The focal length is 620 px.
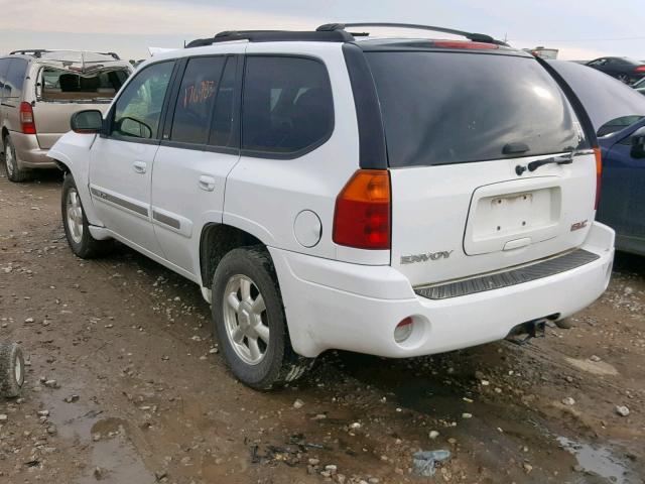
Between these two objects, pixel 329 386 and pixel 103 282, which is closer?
pixel 329 386

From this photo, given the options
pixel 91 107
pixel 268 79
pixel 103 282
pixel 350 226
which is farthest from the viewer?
pixel 91 107

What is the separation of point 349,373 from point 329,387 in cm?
19

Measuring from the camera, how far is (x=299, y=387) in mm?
3422

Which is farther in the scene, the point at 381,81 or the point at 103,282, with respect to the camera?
the point at 103,282

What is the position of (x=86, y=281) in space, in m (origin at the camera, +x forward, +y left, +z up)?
(5.09, 1.95, -0.33)

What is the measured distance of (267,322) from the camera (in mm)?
3184

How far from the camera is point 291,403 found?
3260mm

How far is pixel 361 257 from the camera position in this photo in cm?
260

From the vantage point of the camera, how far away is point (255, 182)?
3.04 m

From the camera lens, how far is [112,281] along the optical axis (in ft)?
16.7

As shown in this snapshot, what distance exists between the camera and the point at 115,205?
15.0 feet

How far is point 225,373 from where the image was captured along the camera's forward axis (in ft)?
11.7

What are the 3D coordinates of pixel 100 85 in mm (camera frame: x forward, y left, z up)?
(9281, 3344, 2358)

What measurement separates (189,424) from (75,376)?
0.91 meters

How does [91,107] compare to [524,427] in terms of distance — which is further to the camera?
[91,107]

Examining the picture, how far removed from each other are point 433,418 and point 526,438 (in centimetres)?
45

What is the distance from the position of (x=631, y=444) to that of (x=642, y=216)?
251 centimetres

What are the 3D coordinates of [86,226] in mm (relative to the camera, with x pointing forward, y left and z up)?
(5383, 2063, 136)

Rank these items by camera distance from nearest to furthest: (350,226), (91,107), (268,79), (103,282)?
(350,226), (268,79), (103,282), (91,107)

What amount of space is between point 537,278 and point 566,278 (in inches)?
7.4

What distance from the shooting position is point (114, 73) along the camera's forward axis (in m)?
9.41

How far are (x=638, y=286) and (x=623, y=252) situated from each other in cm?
60
